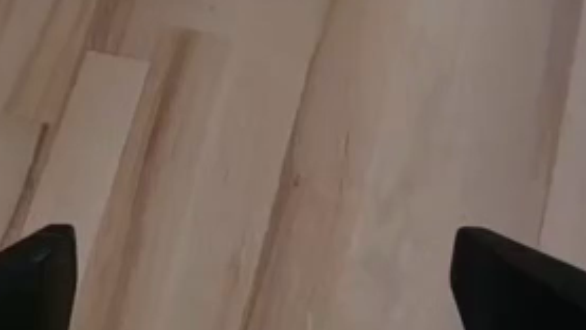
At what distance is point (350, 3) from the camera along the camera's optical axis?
40.8 cm

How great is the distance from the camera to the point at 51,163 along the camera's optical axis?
39.4 cm

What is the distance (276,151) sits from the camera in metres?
0.390

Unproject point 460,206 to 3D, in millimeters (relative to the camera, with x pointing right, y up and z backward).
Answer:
(88, -22, -380)

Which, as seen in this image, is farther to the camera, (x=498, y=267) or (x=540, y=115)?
(x=540, y=115)

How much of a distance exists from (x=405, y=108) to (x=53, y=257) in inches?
12.57

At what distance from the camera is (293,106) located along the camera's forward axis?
39.5cm

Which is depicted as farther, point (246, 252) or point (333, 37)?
point (333, 37)

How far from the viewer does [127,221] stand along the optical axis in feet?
1.261

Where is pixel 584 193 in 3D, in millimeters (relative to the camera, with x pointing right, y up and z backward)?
(151, -15, -379)

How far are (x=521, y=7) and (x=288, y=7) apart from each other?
0.131 m

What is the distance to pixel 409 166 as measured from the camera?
1.265 feet

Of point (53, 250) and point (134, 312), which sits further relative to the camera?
point (134, 312)

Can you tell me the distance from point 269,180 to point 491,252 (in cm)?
29.1

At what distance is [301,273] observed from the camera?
14.76 inches

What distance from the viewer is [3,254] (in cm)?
8.8

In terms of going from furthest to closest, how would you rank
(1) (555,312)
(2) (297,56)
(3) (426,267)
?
(2) (297,56)
(3) (426,267)
(1) (555,312)

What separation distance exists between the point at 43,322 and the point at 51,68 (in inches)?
13.77

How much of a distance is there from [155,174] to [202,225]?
0.040 meters

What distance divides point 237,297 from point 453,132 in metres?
0.148

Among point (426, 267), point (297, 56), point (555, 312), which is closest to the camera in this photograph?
point (555, 312)

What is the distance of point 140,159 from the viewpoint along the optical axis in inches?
15.44

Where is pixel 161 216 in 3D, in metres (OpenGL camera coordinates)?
(-0.075, -0.029, -0.384)
